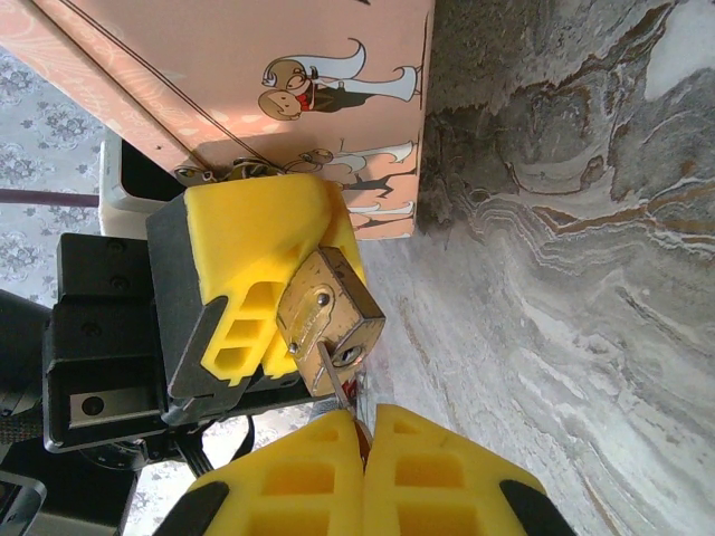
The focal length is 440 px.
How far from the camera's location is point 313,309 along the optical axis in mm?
109

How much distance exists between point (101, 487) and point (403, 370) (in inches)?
7.10

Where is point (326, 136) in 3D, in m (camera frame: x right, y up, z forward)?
(-0.009, 0.037, 0.123)

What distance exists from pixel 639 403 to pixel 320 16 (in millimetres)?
111

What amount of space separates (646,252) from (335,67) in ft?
0.270

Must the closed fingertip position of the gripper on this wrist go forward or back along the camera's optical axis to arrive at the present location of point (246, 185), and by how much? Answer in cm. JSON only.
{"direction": "forward", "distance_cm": 2.2}

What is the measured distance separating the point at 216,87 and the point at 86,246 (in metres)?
0.085

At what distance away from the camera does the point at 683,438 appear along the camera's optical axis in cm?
9.1

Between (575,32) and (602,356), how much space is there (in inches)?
3.51

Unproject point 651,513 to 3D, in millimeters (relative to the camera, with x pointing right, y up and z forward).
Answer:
(67, -56, 99)

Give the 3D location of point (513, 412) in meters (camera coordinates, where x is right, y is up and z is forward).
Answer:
(0.056, -0.052, 0.157)

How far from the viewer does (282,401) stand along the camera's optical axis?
16.3cm

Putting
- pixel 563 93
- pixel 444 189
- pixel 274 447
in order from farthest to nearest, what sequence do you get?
pixel 444 189
pixel 563 93
pixel 274 447

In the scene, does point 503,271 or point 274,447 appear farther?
point 503,271

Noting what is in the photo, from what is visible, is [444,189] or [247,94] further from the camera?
[444,189]

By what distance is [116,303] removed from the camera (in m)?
0.147

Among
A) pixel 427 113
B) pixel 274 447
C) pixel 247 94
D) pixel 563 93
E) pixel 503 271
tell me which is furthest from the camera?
pixel 427 113

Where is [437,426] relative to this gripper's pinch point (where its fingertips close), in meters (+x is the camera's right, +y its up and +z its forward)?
(0.014, 0.006, -0.012)

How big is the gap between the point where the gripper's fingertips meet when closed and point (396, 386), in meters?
0.224

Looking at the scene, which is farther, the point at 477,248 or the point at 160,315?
the point at 477,248

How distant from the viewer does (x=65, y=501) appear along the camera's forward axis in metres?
0.203

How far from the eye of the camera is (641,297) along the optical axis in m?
0.101

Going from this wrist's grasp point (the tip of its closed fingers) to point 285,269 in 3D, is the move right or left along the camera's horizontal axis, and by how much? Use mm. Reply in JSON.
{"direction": "left", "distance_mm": 20}

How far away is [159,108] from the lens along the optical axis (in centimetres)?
10.3

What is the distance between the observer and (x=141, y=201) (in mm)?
171

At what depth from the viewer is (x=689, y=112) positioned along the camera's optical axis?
88 mm
